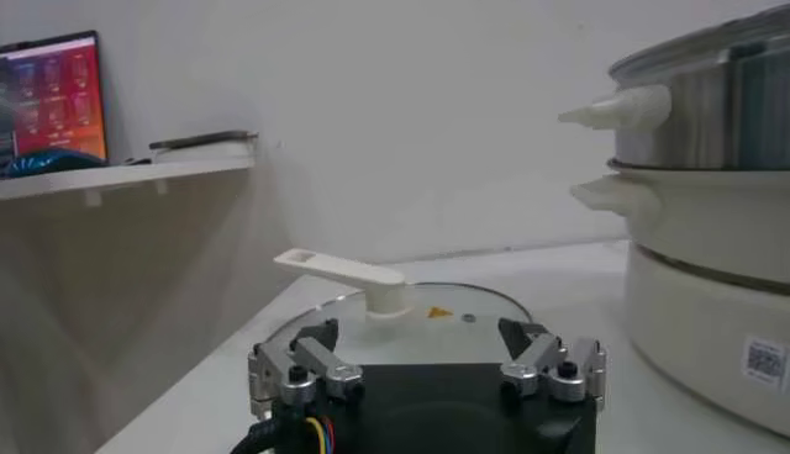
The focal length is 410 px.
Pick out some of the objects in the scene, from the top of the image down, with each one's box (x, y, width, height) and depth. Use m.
- stainless steel steamer pot: [597, 5, 193, 165]; 0.199 m
- white electric steamer pot: [559, 6, 231, 429]; 0.218 m
- blue computer mouse: [6, 148, 100, 30]; 0.454 m
- glass pot lid: [268, 249, 264, 115]; 0.411 m

